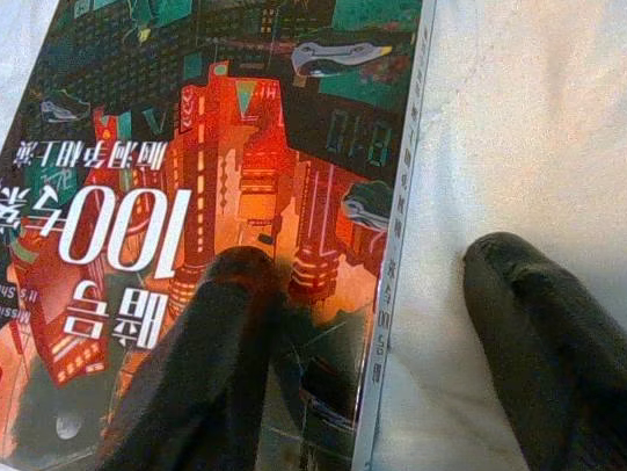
is the surface at (x=100, y=142) closer than 0.06 m to the camera
A) Yes
B) No
Answer: B
What's the camera's distance to the surface at (x=5, y=131)?
A) 0.09 m
B) 0.19 m
C) 0.28 m
D) 0.13 m
Answer: B
Is the distance from the camera to the surface at (x=78, y=117) smaller than the distance from the camera to the surface at (x=379, y=291)?
A) Yes
B) No
Answer: B
Distance from camera to the surface at (x=394, y=283): does it exceed 0.2 m?
A) No
B) Yes
Answer: A
